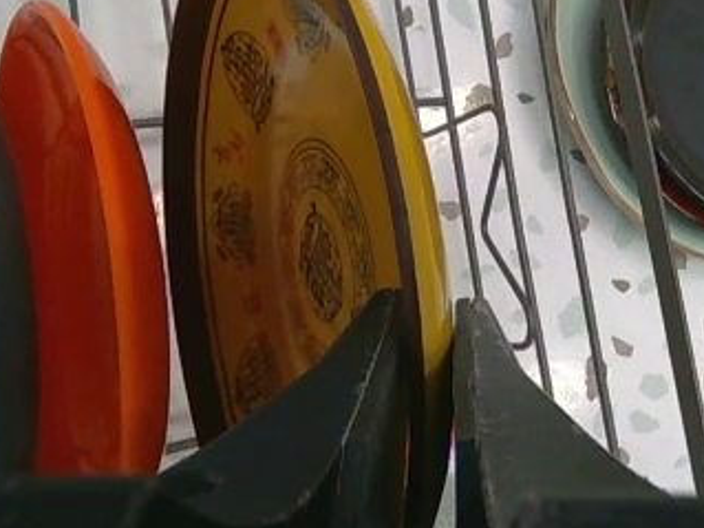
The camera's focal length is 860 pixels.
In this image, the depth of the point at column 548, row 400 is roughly 0.10m.
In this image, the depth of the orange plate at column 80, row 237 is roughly 0.17m.
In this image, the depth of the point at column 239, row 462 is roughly 0.08m.
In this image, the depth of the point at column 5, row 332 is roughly 0.17m.
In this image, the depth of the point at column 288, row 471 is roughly 0.08m.
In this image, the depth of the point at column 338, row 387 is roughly 0.10m.
